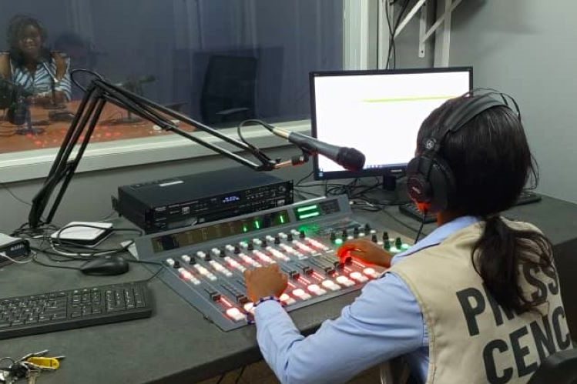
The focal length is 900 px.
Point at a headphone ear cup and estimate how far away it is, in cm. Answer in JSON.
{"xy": [441, 185], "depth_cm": 148.2}
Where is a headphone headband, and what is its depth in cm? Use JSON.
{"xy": [430, 161], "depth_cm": 148.4}
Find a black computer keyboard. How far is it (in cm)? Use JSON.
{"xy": [433, 217], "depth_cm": 219.8}
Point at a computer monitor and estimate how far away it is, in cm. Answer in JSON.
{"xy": [378, 115], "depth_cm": 231.6}
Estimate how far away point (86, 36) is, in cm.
240.9
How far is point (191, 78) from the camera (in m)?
2.64
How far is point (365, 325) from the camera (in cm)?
145.8
